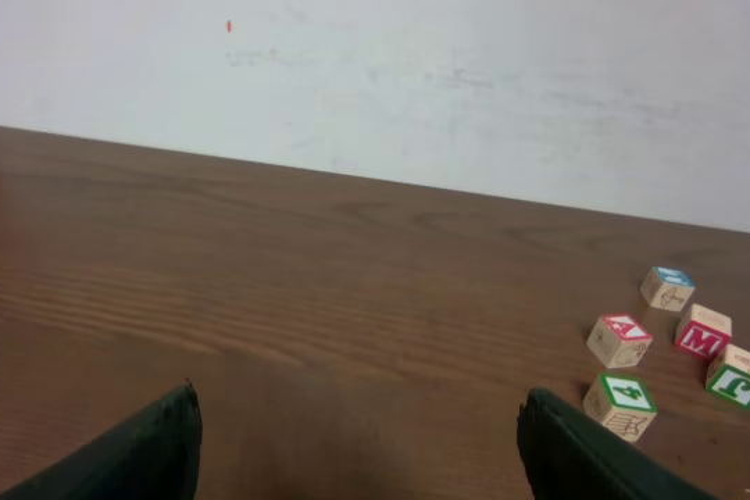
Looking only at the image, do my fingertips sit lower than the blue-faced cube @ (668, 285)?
Yes.

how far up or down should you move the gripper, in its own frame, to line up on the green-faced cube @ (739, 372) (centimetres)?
Down 15.3 cm.

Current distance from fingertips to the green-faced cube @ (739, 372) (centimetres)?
Approximately 36.8 cm.

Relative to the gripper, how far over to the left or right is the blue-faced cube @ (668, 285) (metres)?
Right 0.287 m.

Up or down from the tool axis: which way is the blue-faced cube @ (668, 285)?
Down.

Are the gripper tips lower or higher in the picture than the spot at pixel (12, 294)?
Lower.

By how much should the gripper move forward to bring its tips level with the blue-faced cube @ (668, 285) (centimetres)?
Approximately 29.2 cm.

